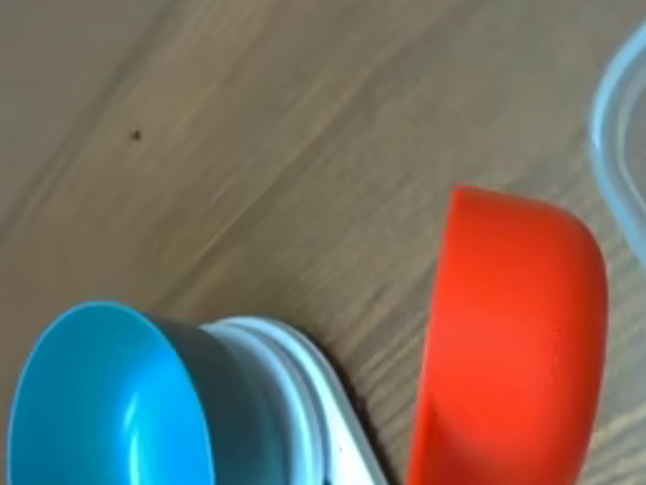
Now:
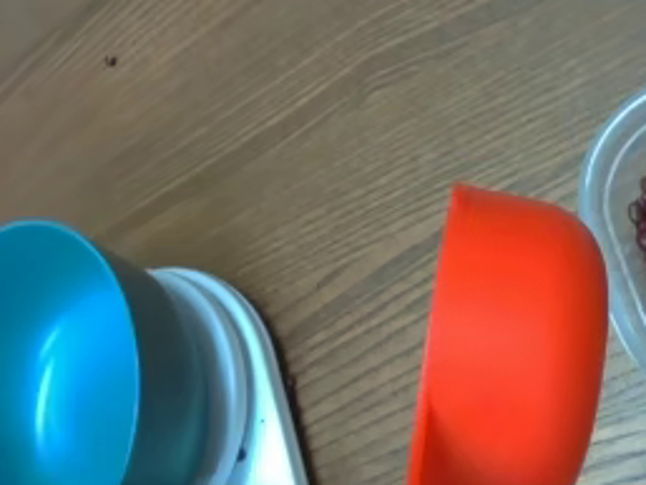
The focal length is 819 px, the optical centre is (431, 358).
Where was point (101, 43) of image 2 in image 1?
[124, 122]
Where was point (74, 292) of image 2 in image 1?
[137, 364]
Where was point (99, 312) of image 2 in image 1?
[162, 378]
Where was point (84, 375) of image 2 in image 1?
[166, 439]
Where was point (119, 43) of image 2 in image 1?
[140, 118]
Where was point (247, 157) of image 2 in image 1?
[276, 197]
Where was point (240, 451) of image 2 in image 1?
[324, 482]
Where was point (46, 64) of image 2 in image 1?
[79, 153]
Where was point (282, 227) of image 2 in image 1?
[322, 257]
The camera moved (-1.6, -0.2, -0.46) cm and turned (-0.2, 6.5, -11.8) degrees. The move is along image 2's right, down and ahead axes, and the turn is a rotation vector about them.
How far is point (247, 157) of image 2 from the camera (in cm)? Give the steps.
Same point in image 1: (276, 197)
Lens distortion: small
Without the rotation = (276, 197) rotated by (0.2, -6.5, 11.8) degrees = (216, 151)
Shift in x = 216 - 247 = -31 px
Pixels from centre = 216 - 431 = -215 px
Depth = (focal length * move right - pixels from centre * move ahead) / shift = (819 * (-1.6) - (-215) * (-0.46)) / (-31) = (-1310.4 - 98.9) / (-31) = -1409.3 / (-31) = 45.5 cm
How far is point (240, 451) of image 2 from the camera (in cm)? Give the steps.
Same point in image 1: (324, 482)
Lens distortion: small
Without the rotation = (324, 482) rotated by (0.2, -6.5, 11.8) degrees = (205, 447)
Shift in x = 205 - 240 = -35 px
Pixels from centre = 205 - 431 = -226 px
Depth = (focal length * move right - pixels from centre * move ahead) / shift = (819 * (-1.6) - (-226) * (-0.46)) / (-35) = (-1310.4 - 103.96) / (-35) = -1414.36 / (-35) = 40.4 cm
